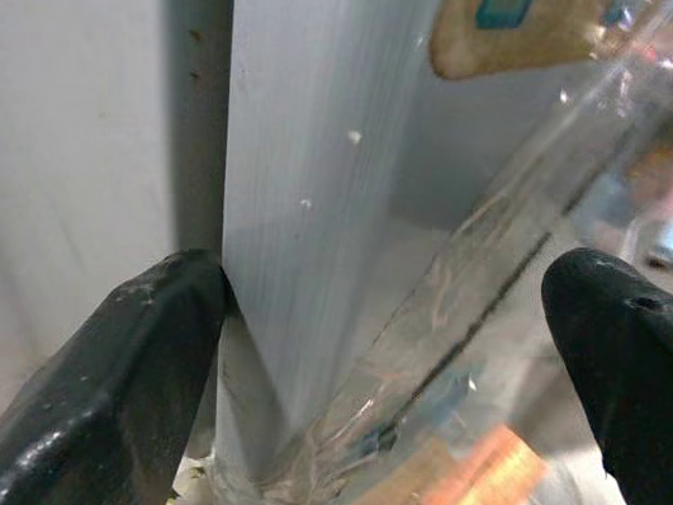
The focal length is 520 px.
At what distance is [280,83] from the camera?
68mm

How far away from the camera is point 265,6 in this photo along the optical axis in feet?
0.215

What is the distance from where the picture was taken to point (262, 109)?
0.235 feet

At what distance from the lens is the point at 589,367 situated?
0.084 metres

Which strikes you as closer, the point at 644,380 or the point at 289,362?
the point at 644,380

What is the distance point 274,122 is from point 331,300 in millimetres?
31

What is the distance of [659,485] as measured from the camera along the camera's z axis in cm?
6.6

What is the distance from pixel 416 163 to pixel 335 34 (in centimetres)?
2.2

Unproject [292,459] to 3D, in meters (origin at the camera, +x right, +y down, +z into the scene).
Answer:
(-0.010, 0.046, 0.114)

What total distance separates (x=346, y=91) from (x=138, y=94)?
40 mm

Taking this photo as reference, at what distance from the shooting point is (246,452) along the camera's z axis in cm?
11.8

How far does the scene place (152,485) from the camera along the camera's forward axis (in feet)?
0.234

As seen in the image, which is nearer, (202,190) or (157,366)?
(157,366)

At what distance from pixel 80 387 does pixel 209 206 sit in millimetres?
43

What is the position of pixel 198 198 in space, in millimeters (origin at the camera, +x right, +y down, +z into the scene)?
(-25, -10, 95)

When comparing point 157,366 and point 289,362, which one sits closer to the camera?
point 157,366

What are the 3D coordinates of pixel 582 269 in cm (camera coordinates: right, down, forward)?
(4.3, 0.3, 8.9)

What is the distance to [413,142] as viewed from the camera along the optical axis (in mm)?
72

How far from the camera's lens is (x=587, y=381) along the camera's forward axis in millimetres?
86

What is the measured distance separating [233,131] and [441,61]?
3.1 cm
